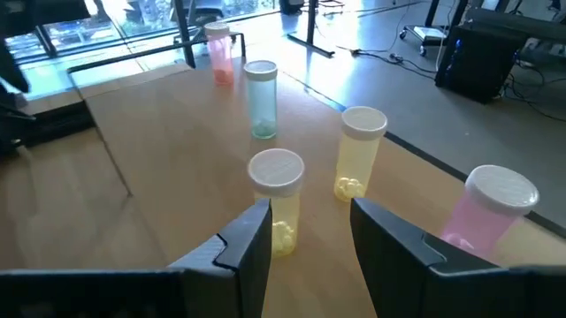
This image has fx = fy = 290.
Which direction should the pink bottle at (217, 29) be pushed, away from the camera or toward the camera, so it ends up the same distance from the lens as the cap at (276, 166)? Toward the camera
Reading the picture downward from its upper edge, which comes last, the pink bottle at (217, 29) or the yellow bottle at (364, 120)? The yellow bottle
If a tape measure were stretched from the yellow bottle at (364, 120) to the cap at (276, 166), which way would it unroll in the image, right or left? Left
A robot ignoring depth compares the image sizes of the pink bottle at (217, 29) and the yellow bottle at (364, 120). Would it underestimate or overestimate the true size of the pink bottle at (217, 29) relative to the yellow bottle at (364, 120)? Underestimate
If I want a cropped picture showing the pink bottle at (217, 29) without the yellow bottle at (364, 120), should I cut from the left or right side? Right
